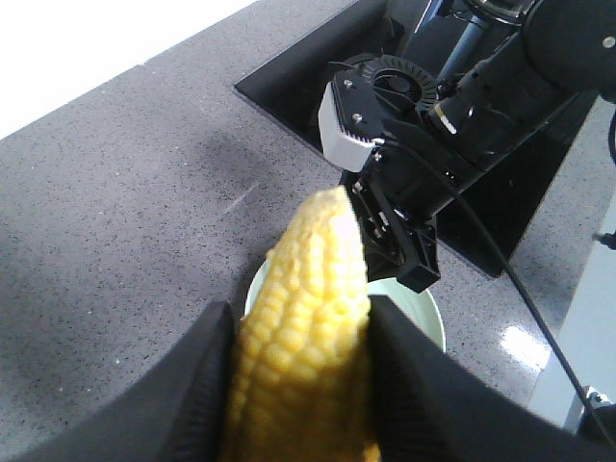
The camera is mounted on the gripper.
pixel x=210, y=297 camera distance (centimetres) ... 46.7
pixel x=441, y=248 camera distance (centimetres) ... 55.7
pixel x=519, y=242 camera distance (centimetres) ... 58.5
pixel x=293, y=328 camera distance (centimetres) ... 10.1
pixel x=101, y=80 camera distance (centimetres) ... 58.6
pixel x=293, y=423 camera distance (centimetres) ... 9.9
